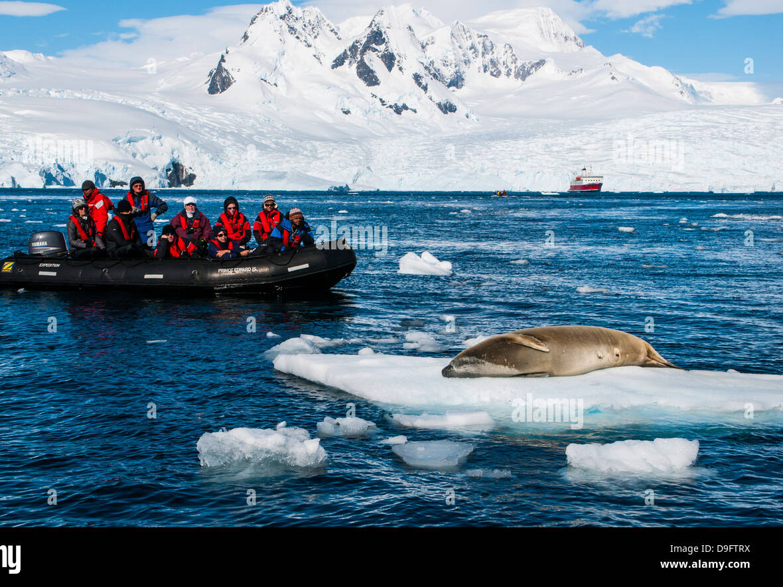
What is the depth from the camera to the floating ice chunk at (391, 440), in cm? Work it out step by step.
Opposite edges: (379, 442), (407, 439)
Physical size parallel to the image plane ≈ 25.0 cm
Size in the image = √((407 - 379)² + (442 - 439)²) = 28 px
Focal length ≈ 730 px
Distance = focal length · physical size / size in the image = 730 · 25.0 / 28 = 651.8 cm
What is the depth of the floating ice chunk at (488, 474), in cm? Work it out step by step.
Opposite edges: (465, 473), (511, 473)
Physical size parallel to the image plane ≈ 36.4 cm
Size in the image = 511 - 465 = 46 px
Distance = focal length · physical size / size in the image = 730 · 36.4 / 46 = 577.7 cm
